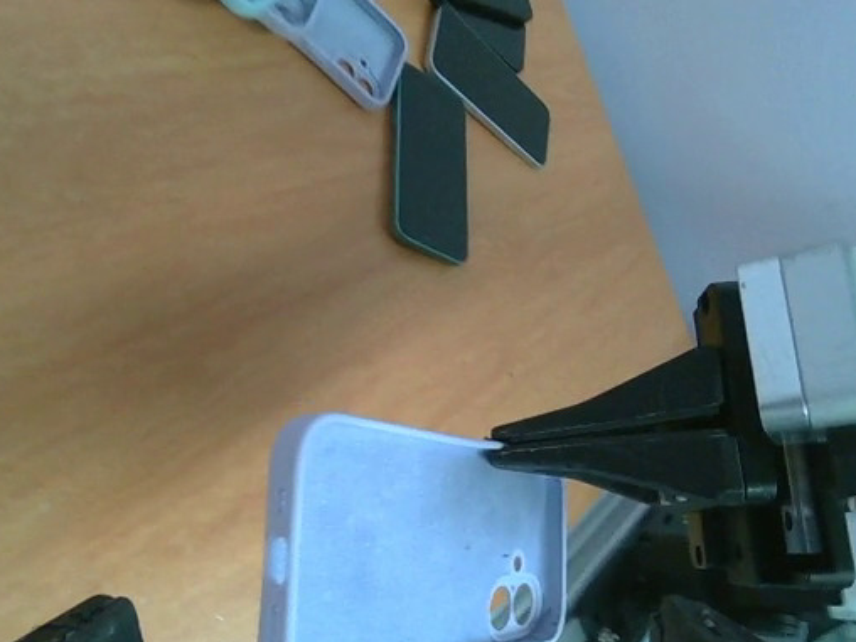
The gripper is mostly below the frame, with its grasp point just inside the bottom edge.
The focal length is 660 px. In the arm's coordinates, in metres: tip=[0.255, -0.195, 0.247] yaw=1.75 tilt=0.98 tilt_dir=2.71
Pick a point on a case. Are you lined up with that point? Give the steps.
Case: pixel (417, 556)
Where the gripper would land, going straight down: (21, 604)
Gap right in the picture: about 0.076 m
Gap up in the picture: about 0.018 m
Picture right, in the arm's axes = (cos(yaw), sin(yaw)) = (cos(1.75), sin(1.75)) = (-0.178, 0.984)
Picture up, in the arm's axes = (-sin(yaw), cos(yaw)) = (-0.984, -0.178)
Move = gap right * picture right + gap up * picture up = 0.076 * (-0.178, 0.984) + 0.018 * (-0.984, -0.178) = (-0.031, 0.072) m
New position = tip + move = (0.255, -0.195) + (-0.031, 0.072) = (0.224, -0.123) m
Length of the move = sqrt((-0.031)^2 + 0.072^2) = 0.078 m
Lined up (within 0.02 m)? 0.078 >= 0.02, so no
